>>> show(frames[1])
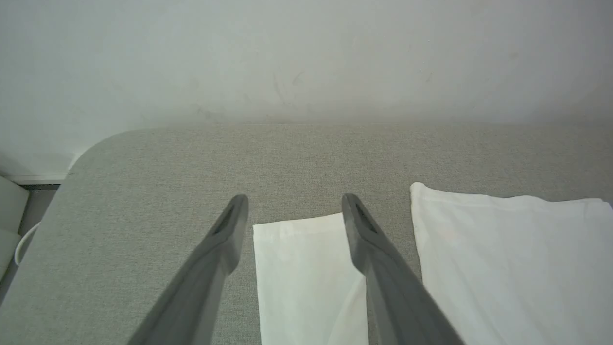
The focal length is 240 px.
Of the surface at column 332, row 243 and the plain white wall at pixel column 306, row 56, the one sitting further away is the plain white wall at pixel column 306, row 56.
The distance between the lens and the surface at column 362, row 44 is 0.348 metres.
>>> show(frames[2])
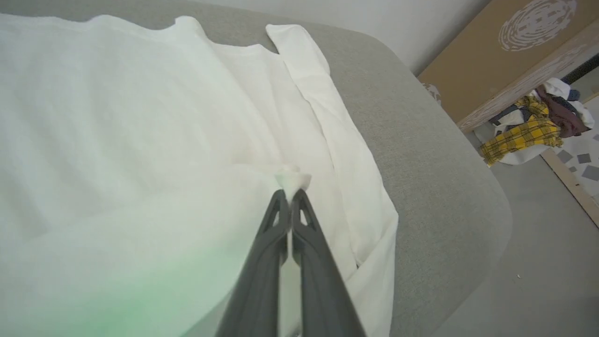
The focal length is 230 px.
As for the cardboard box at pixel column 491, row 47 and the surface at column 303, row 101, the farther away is the cardboard box at pixel column 491, row 47.
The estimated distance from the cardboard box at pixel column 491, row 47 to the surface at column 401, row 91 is 0.653 metres.
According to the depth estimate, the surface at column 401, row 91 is 0.394 metres from the camera.
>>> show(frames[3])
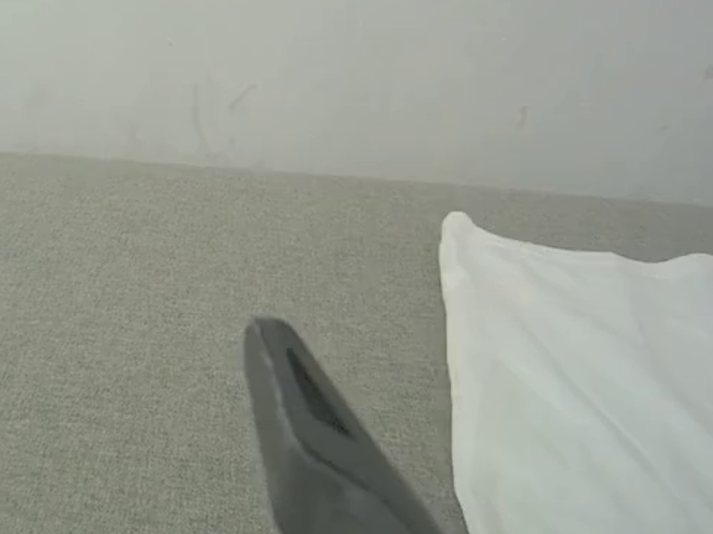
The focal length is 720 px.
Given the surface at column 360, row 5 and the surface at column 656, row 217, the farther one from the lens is the surface at column 360, row 5.
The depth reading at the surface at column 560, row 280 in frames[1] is 0.220 metres.
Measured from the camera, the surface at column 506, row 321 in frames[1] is 0.200 metres away.
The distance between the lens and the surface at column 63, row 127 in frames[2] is 0.148 metres.
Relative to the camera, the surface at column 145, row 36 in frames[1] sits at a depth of 0.342 metres.
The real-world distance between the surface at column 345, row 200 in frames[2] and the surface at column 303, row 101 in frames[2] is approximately 0.117 metres.
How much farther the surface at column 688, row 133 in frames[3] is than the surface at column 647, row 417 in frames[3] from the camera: 0.336 metres.
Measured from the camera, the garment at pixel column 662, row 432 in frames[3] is 0.320 metres away.
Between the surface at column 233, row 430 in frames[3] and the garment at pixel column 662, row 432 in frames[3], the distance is 0.163 metres.
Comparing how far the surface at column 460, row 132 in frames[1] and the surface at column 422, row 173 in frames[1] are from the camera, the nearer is the surface at column 422, row 173 in frames[1].
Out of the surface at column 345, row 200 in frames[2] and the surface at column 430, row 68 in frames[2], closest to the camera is the surface at column 345, row 200 in frames[2].
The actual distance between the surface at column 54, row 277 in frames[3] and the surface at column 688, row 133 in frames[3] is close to 0.526 metres.
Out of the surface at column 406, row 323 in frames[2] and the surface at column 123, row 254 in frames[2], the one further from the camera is the surface at column 406, row 323 in frames[2].
